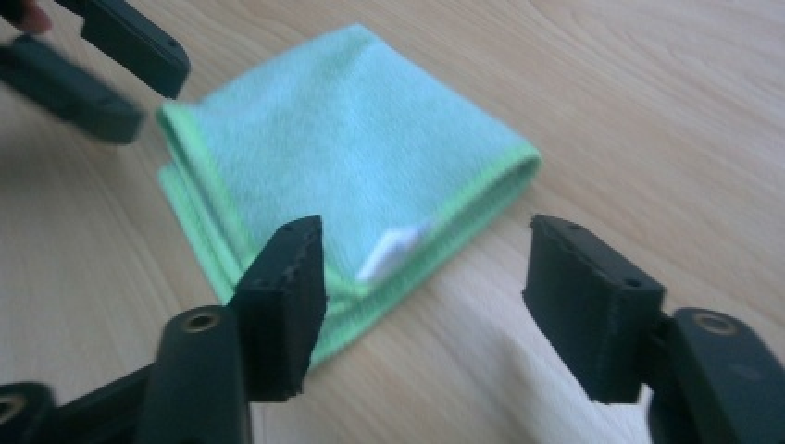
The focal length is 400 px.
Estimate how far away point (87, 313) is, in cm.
17.2
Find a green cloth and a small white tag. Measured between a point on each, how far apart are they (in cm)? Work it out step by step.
Green cloth: at (334, 135), depth ≈ 17.4 cm
Small white tag: at (398, 241), depth ≈ 14.3 cm
Offset in the image plane ≈ 5.2 cm
Depth offset = 17.4 - 14.3 = 3.1 cm
Distance = √(offset in the image plane² + depth offset²) = √(5.2² + 3.1²) = 6.1 cm
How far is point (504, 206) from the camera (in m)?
0.163
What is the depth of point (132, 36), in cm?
15.7
